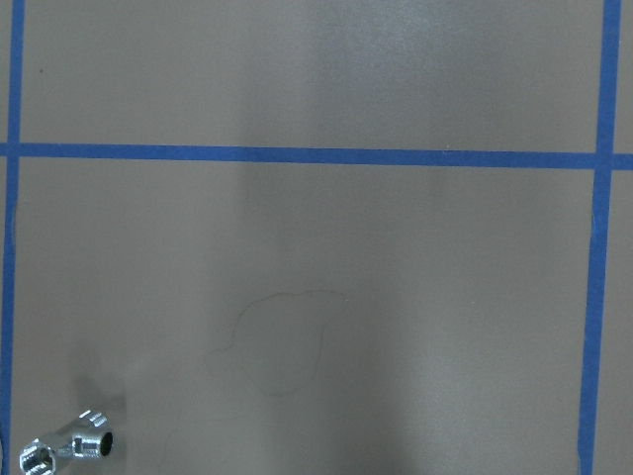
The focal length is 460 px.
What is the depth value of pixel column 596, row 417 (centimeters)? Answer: roughly 28.6cm
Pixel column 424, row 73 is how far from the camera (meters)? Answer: roughly 0.293m
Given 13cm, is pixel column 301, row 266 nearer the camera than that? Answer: no
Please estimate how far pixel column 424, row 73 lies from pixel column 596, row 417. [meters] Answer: roughly 0.243m
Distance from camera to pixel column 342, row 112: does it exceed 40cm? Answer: no
